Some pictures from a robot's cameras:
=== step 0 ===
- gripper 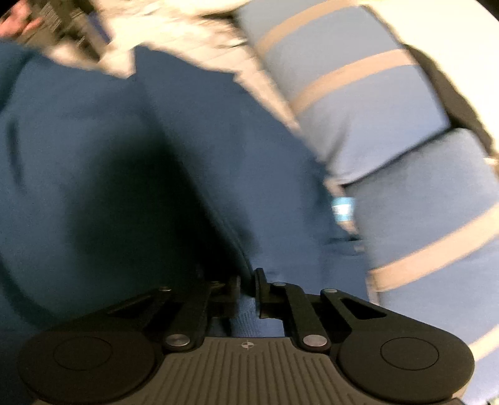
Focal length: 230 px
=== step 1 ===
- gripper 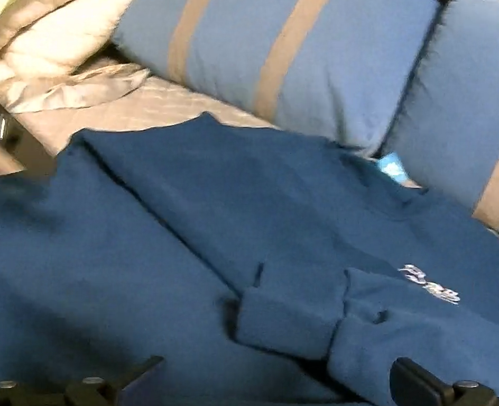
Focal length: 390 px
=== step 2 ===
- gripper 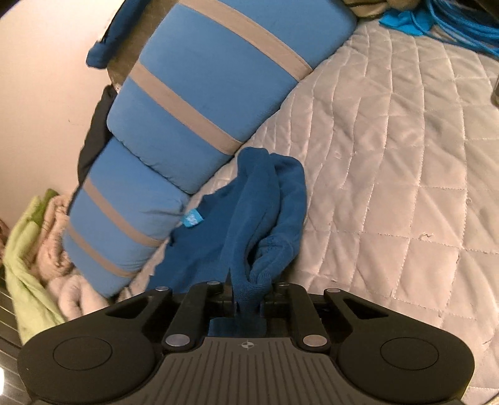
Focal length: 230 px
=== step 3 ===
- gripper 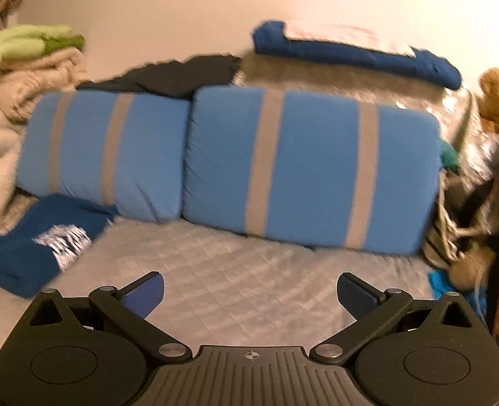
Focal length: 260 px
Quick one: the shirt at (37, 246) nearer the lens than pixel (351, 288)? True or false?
False.
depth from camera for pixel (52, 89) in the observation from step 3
0.692 m.
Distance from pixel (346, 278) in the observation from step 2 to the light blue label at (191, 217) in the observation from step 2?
0.358 m.
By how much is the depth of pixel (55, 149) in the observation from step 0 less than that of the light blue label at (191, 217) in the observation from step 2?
0.356 m.
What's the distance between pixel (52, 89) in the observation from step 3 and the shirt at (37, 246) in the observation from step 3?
0.645 m.
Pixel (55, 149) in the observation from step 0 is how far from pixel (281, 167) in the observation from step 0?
0.247 m.
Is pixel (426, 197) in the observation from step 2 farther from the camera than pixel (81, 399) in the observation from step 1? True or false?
True.
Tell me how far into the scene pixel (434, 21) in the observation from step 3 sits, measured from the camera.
0.575 m.
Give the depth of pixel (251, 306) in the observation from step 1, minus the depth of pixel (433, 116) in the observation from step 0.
-0.100 m.
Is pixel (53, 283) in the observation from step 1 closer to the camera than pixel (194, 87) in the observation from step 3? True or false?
True.
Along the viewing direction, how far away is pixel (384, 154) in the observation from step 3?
0.501 m.
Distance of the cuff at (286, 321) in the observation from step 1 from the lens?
0.220 m.
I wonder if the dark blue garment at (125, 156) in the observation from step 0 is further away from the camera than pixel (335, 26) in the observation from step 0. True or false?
False.
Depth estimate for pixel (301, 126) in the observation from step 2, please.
0.336 m.
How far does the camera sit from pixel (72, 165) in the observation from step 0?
0.129 m.
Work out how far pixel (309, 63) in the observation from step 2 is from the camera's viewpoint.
0.369 m.
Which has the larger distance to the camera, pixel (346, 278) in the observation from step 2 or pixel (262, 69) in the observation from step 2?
Pixel (262, 69) in the observation from step 2.
